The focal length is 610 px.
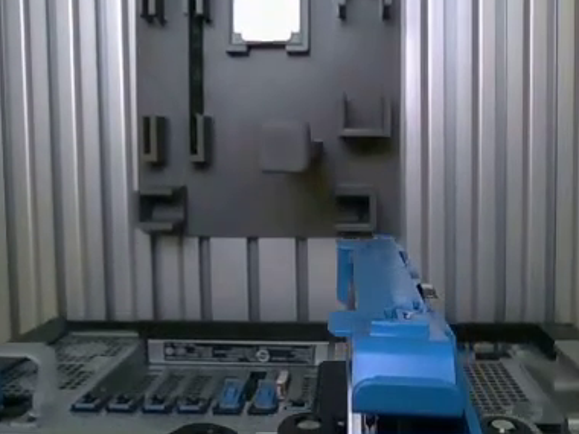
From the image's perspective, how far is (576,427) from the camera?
311 mm

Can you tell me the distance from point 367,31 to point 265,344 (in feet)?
0.82

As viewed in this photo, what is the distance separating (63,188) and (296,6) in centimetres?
23.2

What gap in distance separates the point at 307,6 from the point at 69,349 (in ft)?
1.02

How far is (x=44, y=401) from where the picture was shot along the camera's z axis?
0.35 m

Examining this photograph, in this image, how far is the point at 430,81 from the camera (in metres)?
0.46

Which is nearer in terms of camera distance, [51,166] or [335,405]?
[335,405]

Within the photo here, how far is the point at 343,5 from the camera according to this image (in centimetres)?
44.4

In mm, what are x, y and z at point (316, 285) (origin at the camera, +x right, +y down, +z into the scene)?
(22, 54, 480)

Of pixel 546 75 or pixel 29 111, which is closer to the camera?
pixel 546 75

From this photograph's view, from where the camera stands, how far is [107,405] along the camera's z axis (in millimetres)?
358

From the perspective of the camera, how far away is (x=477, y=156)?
0.46m

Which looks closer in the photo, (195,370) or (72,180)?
(195,370)

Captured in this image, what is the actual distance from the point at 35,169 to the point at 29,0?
0.13 m

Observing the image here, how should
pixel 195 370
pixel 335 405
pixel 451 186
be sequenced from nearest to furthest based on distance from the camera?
pixel 335 405, pixel 195 370, pixel 451 186

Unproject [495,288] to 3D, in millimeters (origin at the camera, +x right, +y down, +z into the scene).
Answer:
(163, 56, 467)

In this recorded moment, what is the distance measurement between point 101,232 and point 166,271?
0.06m

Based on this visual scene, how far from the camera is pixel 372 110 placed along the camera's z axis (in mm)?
456

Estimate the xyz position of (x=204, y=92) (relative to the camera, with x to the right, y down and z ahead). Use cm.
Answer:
(-6.5, -9.7, 47.0)

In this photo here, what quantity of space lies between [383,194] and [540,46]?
169 millimetres

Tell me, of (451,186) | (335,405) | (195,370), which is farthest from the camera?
(451,186)

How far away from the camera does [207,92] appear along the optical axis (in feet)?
1.54

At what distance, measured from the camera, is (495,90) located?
460 mm
